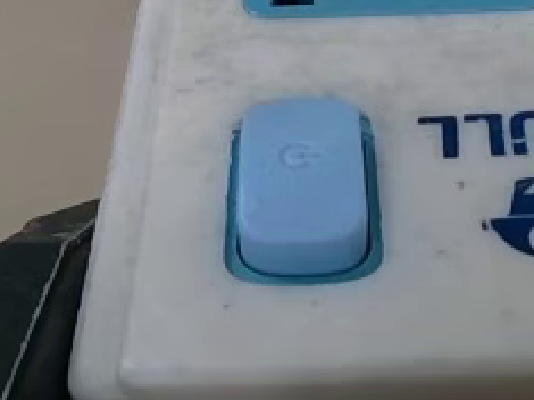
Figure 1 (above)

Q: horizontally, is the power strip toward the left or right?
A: right
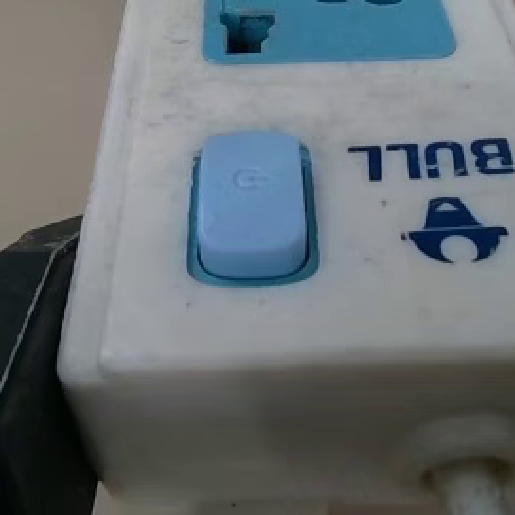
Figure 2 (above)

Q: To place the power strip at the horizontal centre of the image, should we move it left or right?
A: left
